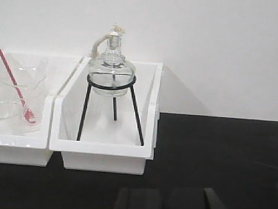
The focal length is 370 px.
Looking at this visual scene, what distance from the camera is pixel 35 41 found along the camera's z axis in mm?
735

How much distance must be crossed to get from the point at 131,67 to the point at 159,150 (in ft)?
0.524

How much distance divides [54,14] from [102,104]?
7.47 inches

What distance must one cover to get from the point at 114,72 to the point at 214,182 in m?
0.239

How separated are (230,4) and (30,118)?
424 mm

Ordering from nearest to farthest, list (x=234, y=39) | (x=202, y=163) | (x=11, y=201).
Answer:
1. (x=11, y=201)
2. (x=202, y=163)
3. (x=234, y=39)

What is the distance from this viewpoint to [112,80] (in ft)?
1.920

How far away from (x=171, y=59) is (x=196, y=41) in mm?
60

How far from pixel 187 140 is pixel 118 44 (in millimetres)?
223

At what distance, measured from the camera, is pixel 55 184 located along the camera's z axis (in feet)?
1.863

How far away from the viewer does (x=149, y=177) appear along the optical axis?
585 mm

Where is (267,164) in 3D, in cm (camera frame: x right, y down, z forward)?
(22.4, 10.4, 62.2)

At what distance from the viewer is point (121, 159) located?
22.40 inches

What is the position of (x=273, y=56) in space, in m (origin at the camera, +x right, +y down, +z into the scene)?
(0.258, -0.093, 0.691)

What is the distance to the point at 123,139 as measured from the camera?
2.234 ft

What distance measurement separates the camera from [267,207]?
531 millimetres

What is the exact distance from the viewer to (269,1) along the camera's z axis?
0.646 meters

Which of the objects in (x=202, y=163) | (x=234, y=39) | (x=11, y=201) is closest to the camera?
(x=11, y=201)

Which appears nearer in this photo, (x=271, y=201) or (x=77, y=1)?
(x=271, y=201)

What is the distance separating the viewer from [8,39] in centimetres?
74.0

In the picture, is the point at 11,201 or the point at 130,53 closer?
the point at 11,201

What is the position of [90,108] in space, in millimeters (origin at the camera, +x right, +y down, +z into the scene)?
(-91, 8, 703)

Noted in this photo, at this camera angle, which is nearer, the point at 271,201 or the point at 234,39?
the point at 271,201
